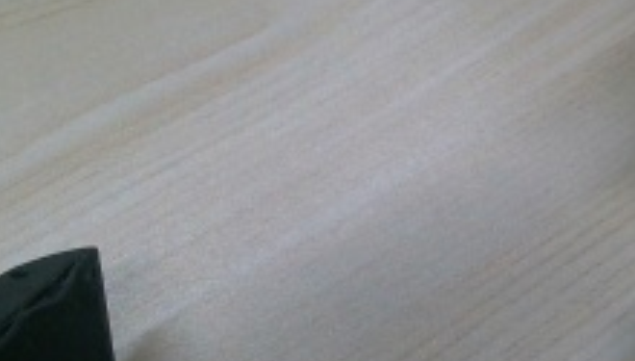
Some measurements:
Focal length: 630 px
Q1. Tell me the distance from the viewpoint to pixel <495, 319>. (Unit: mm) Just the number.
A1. 99

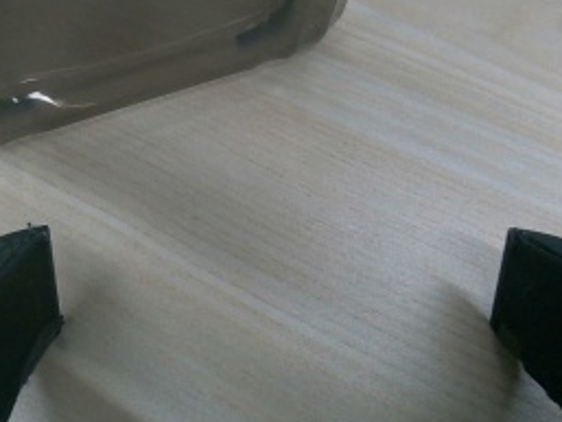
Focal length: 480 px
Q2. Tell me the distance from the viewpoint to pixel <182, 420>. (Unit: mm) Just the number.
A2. 89

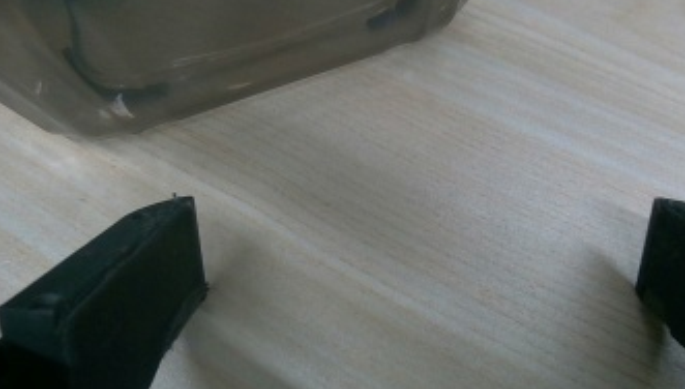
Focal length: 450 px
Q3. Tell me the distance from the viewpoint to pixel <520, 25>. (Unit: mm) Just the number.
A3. 128

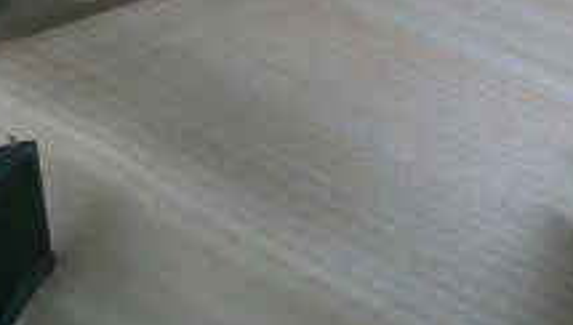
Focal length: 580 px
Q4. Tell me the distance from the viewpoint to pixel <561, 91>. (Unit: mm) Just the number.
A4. 113

